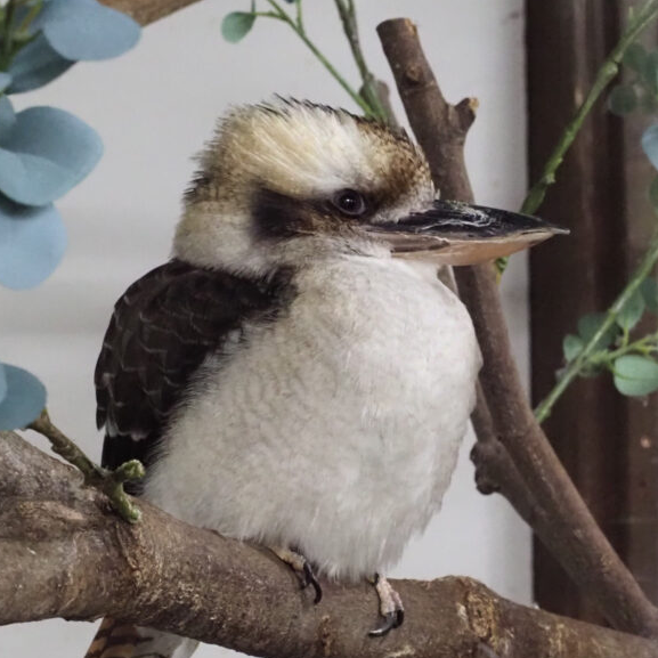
Input: Which is nearer to the camera, would you say: the bird or the thick tree branch at column 498, row 380?
Output: The bird.
Input: Roughly how long would you say the thick tree branch at column 498, row 380 is? Round it.
Output: 29 cm.
